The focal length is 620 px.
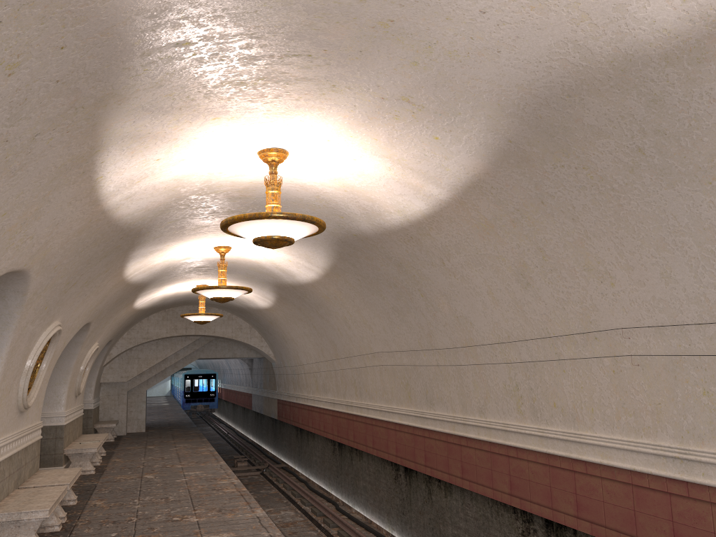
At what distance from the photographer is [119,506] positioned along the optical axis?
9.09 meters

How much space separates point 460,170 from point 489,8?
6.78 feet

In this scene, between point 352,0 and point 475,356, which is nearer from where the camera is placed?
point 352,0

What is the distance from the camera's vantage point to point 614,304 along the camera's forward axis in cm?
522

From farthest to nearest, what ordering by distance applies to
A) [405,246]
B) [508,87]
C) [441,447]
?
[441,447] > [405,246] > [508,87]

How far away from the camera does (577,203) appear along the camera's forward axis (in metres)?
4.90

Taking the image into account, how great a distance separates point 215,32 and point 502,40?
1739mm

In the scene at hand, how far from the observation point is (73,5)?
2.81 meters

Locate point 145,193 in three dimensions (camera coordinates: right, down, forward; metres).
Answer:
(-2.15, -0.76, 6.28)

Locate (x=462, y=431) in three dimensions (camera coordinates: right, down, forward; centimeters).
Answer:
(139, 216, 825)

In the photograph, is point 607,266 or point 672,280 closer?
point 672,280

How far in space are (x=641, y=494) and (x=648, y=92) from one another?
339cm

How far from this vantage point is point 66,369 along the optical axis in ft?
39.9

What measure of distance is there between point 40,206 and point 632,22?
421cm

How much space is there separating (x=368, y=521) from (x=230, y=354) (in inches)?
448

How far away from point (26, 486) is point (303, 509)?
6.56 metres

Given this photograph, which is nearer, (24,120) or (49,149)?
(24,120)

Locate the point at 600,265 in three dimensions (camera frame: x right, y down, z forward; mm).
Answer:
(2011, -26, 5148)

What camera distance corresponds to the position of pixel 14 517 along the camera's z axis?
6.56 metres

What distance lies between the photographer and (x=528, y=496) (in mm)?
6803

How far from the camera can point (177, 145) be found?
17.4ft

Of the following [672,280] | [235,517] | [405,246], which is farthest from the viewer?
[235,517]

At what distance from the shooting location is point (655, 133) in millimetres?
3912
